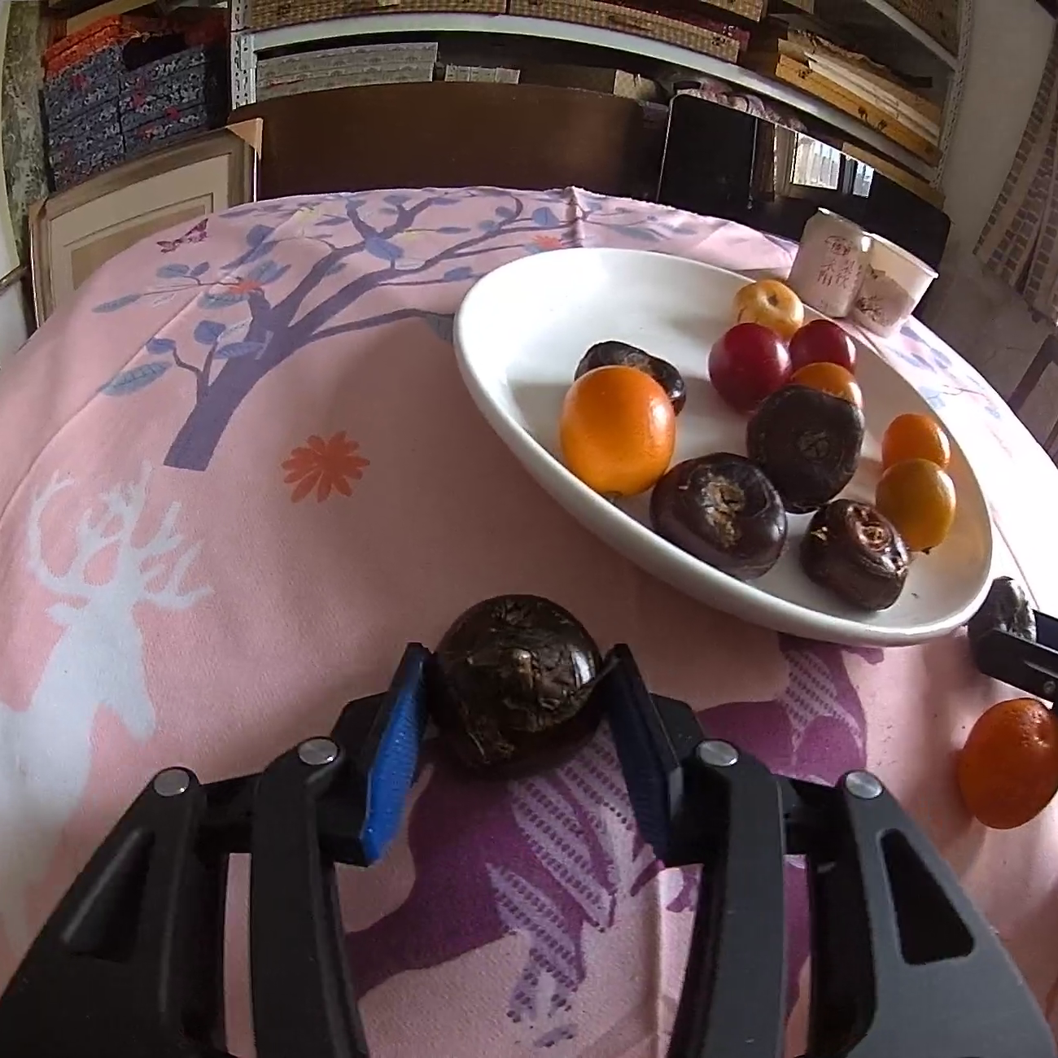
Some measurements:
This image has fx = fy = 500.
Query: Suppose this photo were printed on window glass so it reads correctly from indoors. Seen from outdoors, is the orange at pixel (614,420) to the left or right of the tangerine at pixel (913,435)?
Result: right
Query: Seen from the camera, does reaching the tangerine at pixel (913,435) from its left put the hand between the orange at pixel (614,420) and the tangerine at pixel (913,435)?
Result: yes
